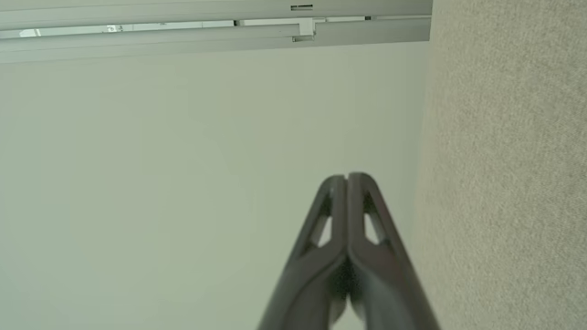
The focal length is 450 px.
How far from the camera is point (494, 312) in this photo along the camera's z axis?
29.8 centimetres

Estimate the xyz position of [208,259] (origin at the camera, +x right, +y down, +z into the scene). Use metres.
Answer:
(-0.162, 0.182, 0.886)

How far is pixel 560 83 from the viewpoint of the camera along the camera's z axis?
0.667ft

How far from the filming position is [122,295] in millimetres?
931

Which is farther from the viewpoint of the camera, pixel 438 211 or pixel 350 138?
pixel 350 138

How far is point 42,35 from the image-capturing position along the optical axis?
2.075 ft

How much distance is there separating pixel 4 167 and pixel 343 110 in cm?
55.7

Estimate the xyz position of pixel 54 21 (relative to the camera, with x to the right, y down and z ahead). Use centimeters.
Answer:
(-32.3, -19.5, 62.5)

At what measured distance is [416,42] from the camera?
2.204 ft

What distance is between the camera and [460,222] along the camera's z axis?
35.2cm

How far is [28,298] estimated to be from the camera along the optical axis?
924 millimetres

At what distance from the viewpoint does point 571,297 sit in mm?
207

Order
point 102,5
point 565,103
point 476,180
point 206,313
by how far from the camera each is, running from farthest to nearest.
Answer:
point 206,313 → point 102,5 → point 476,180 → point 565,103

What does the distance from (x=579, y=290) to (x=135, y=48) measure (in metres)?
0.619

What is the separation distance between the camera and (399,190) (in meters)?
0.816

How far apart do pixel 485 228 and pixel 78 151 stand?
0.655 meters

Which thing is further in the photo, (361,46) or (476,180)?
(361,46)

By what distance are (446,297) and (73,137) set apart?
0.608m

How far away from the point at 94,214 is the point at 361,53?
539 mm

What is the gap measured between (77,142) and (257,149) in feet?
0.930

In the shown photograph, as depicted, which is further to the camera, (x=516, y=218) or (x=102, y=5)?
(x=102, y=5)

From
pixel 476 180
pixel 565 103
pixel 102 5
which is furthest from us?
pixel 102 5

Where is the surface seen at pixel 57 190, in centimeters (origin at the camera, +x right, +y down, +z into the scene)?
(-39.7, 4.4, 78.8)
